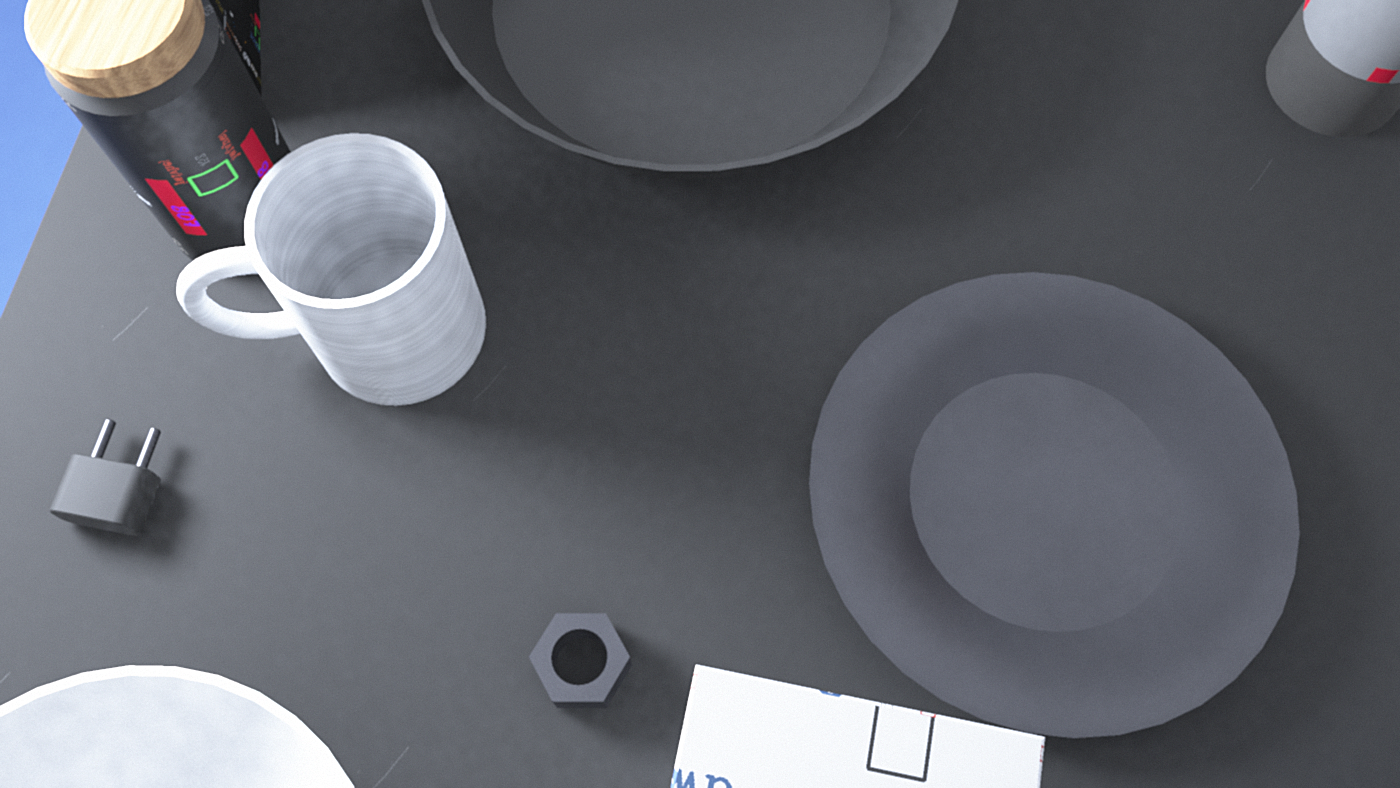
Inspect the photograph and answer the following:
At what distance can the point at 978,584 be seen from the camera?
0.490 m

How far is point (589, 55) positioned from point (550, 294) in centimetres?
12.1

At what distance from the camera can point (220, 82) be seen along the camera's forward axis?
45.3 cm

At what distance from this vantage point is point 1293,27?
557mm

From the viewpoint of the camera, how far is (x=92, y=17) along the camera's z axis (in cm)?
42.6

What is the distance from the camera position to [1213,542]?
491 millimetres

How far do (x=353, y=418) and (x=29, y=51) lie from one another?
114.4 cm

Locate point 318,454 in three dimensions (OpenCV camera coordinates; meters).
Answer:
(-0.154, 0.024, 0.516)

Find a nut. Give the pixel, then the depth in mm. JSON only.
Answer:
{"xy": [567, 633], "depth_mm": 473}

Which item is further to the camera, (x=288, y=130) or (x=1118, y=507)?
(x=288, y=130)

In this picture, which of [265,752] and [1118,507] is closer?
[265,752]

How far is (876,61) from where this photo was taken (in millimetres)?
582

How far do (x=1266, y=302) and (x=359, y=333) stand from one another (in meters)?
0.371

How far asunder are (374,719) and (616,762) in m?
0.092

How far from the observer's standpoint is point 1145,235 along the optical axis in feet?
1.812

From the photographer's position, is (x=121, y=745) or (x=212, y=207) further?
(x=212, y=207)

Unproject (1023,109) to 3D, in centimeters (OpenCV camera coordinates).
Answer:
(14.6, -12.9, 57.7)

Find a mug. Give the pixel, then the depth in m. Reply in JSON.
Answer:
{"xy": [352, 248], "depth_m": 0.529}

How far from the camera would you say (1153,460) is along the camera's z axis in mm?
509
